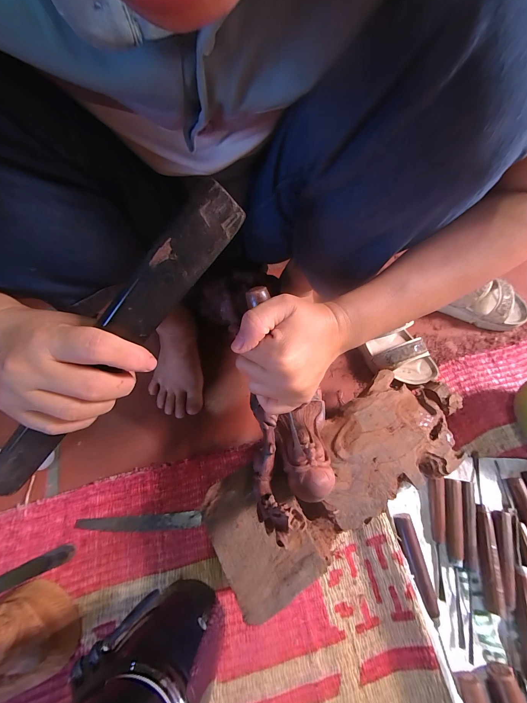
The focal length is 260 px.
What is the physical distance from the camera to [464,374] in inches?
18.39

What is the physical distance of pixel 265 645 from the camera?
317 millimetres

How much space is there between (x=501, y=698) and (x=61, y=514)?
0.57 metres

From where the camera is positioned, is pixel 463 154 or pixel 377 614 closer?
pixel 463 154

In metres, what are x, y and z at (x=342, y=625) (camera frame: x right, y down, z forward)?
(0.098, 0.339, 0.325)

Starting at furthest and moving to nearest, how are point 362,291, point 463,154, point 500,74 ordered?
1. point 362,291
2. point 463,154
3. point 500,74

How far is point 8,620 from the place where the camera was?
0.27m

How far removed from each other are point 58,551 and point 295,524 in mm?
346

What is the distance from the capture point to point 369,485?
1.033ft

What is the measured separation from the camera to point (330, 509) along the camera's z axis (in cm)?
30.1

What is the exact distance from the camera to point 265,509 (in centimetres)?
26.0

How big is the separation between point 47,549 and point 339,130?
1.831 ft

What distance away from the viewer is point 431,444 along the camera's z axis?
0.34 metres

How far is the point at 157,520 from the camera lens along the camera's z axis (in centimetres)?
37.0

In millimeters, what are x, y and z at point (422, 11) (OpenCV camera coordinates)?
(71, -152, 119)

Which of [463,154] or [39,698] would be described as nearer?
[463,154]

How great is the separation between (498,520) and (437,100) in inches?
19.07

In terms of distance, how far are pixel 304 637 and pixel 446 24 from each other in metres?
0.53

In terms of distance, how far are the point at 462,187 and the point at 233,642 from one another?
19.83 inches

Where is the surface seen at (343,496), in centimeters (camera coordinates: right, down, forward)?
(9.4, 17.0, 30.7)

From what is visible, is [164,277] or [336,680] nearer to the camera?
[164,277]

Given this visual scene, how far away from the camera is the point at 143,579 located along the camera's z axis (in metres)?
0.34

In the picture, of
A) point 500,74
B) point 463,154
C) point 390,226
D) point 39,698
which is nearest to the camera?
point 500,74
